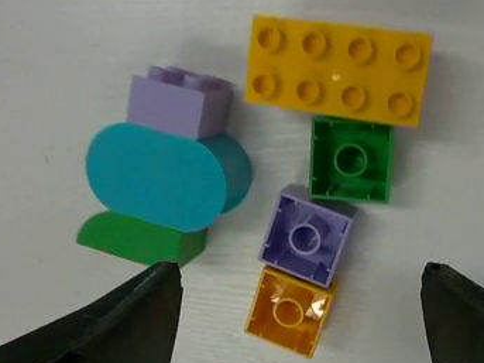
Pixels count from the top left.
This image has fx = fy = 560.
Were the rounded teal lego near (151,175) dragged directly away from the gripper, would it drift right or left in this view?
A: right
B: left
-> B
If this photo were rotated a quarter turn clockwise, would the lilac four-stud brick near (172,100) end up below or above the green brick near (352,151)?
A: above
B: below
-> A
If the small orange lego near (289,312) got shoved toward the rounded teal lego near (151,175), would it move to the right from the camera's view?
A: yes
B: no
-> B
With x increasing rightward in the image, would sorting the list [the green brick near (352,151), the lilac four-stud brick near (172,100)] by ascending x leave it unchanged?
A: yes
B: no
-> B
